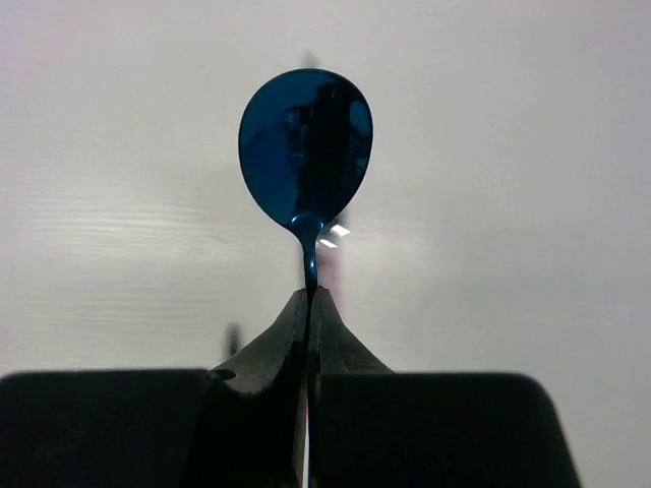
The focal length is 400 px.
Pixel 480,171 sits 28.0 cm from the camera.
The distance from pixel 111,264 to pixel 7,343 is 8.4 cm.
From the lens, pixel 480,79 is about 27.6 cm away.
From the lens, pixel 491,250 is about 28.4 cm away.
